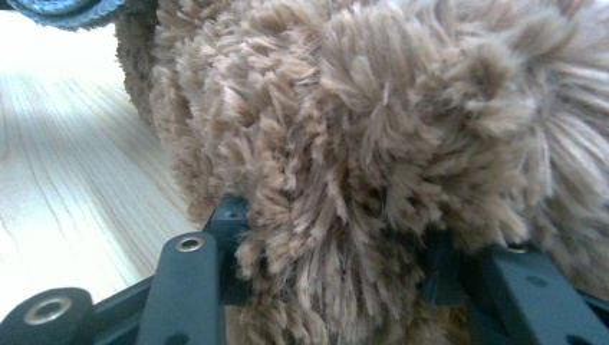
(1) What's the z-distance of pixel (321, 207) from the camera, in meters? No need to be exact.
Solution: 0.07m
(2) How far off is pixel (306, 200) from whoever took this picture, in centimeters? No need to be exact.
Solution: 7cm
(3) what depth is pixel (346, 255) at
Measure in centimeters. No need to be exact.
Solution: 7cm
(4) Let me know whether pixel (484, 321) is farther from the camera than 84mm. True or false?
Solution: false
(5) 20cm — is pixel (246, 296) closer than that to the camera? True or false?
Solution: true
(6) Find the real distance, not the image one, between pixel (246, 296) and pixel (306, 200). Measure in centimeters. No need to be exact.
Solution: 3cm
